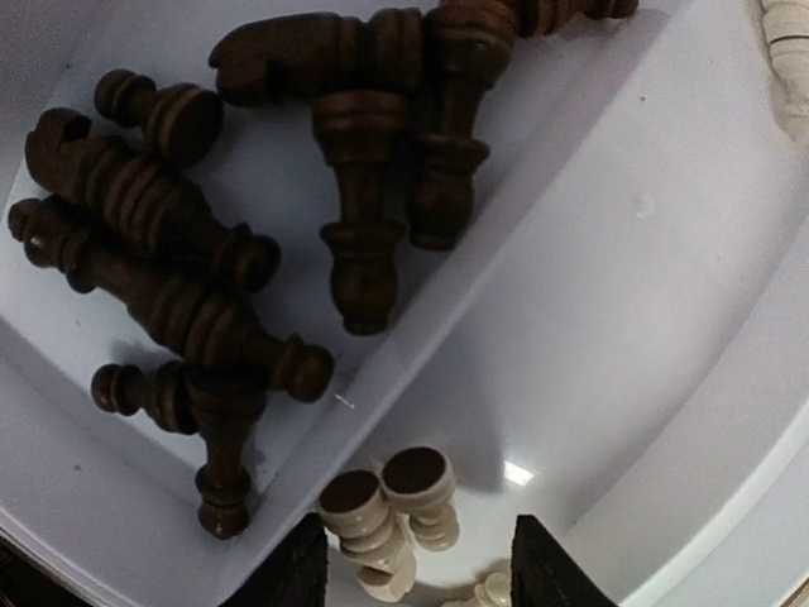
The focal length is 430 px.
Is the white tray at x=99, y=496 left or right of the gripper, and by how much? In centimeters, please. 7.9 left
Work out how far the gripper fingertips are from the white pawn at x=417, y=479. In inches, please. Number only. 0.8
